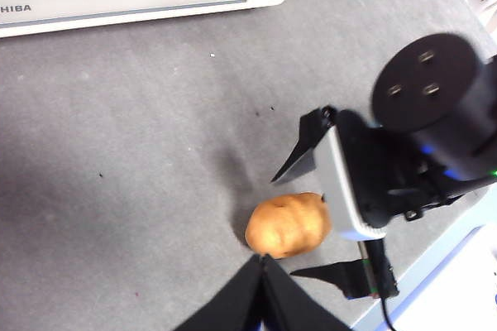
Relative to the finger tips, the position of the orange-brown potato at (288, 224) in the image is higher.
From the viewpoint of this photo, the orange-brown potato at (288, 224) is 34 cm away.
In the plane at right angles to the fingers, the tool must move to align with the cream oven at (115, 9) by 14 cm to the left and 11 cm up.
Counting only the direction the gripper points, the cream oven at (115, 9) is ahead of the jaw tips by 29 cm.
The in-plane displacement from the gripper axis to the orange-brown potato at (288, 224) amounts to 2 cm to the right and 8 cm down.
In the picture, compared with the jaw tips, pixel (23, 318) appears lower.
